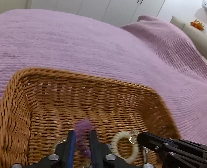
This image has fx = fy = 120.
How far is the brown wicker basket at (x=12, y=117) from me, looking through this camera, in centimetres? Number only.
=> 10.1
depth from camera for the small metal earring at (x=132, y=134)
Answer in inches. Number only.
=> 7.5
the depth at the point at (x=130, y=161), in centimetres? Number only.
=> 15.7
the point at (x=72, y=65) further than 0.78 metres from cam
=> Nope.
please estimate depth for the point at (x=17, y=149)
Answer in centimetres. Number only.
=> 9.4
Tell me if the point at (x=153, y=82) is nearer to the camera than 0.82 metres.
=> Yep.
